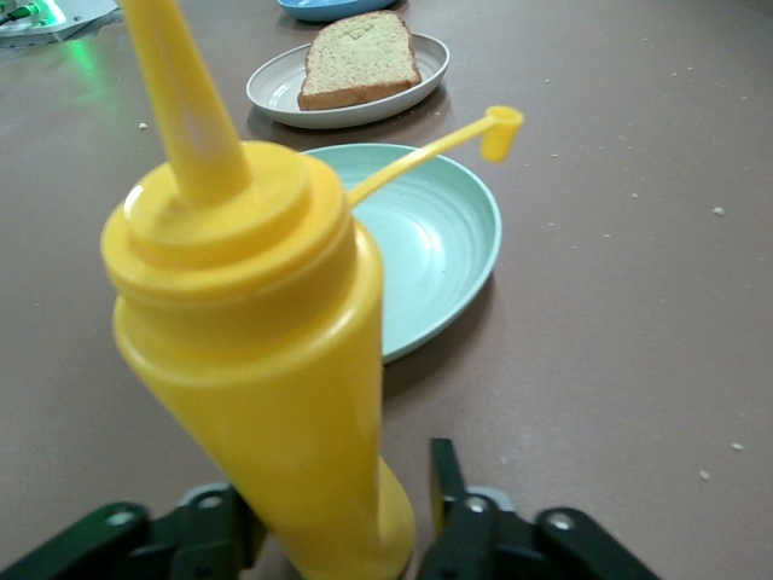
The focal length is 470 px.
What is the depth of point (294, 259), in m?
0.061
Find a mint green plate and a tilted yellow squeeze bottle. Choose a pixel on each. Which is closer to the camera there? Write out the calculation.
Mint green plate: at (435, 242), depth ≈ 27.7 cm
Tilted yellow squeeze bottle: at (253, 326), depth ≈ 6.3 cm
Depths: 6.3 < 27.7
Closer to the camera: tilted yellow squeeze bottle
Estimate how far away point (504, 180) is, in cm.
32.7
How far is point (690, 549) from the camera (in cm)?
15.9
